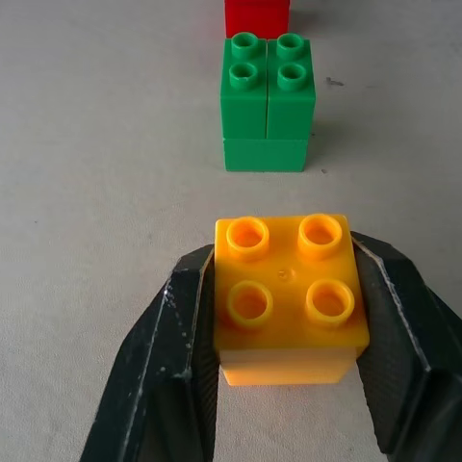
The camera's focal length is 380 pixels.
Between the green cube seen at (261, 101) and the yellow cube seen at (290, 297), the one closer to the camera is the yellow cube.
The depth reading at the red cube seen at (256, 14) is 7.0 inches.
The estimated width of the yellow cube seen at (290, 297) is 1.2 inches.
